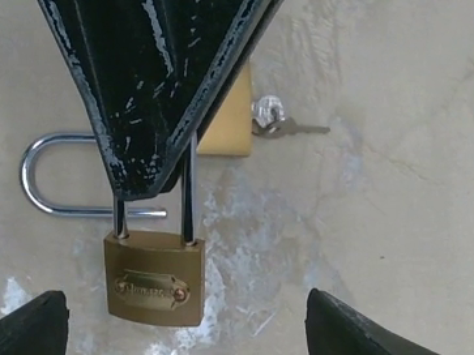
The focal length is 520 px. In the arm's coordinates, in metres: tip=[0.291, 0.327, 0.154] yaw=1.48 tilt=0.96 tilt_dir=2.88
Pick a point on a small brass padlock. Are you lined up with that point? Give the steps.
Small brass padlock: pixel (156, 270)
Where the gripper would land if lowered vertically: (184, 301)
Error right in the image ≈ -0.008 m
Error up in the image ≈ 0.009 m
Image right, in the arm's axes = (cos(yaw), sin(yaw)) = (cos(1.48), sin(1.48)) = (0.091, 0.996)
Image up, in the arm's axes = (-sin(yaw), cos(yaw)) = (-0.996, 0.091)
Move = error right * image right + error up * image up = -0.008 * (0.091, 0.996) + 0.009 * (-0.996, 0.091) = (-0.010, -0.007) m
Goal = tip + move = (0.291, 0.327) + (-0.010, -0.007) = (0.281, 0.320) m
Distance to move = sqrt((-0.010)^2 + (-0.007)^2) = 0.012 m
Lined up (within 0.02 m)? 0.012 < 0.02, so yes
